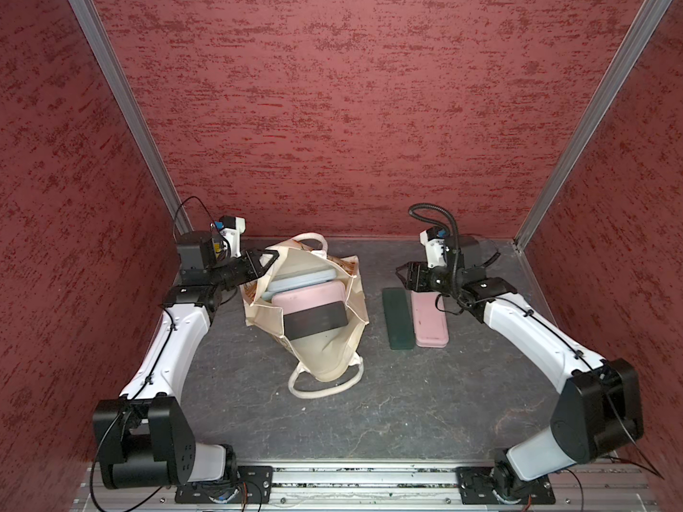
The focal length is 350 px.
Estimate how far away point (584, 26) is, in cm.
76.5
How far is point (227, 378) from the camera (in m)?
0.912
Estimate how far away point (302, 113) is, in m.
0.908
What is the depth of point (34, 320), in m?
0.635
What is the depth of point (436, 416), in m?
0.854
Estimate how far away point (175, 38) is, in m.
0.783
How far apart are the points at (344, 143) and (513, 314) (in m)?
0.652
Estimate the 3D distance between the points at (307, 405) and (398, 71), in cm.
84.4
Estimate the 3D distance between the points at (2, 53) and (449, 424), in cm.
113.5
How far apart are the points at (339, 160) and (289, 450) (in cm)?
77.8
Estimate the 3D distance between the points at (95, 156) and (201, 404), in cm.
63.7
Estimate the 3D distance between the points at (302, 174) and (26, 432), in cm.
85.4
